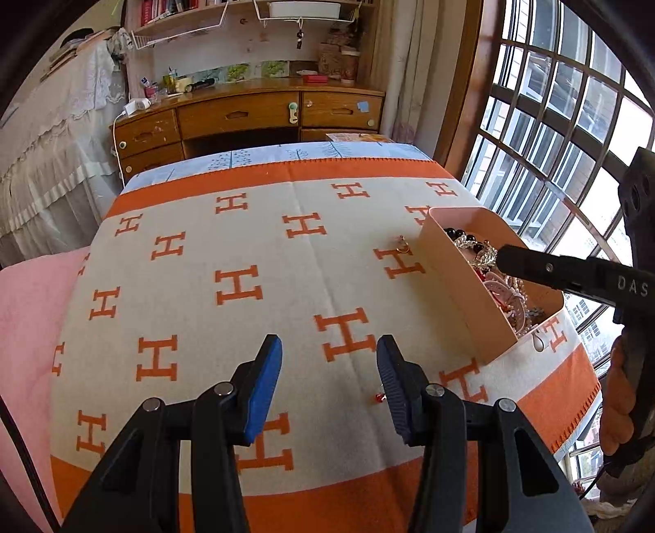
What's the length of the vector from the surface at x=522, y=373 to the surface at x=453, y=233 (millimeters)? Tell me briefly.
It comes to 191 millimeters.
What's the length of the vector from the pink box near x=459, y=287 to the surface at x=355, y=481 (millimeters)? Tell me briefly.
It comes to 198 millimeters.
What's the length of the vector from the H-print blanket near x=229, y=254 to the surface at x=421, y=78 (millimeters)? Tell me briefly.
It comes to 998 millimeters.
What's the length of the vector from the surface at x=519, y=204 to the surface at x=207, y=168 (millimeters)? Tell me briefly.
It comes to 1687 millimeters.
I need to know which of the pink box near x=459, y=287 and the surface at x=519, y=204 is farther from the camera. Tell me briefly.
Looks like the surface at x=519, y=204.
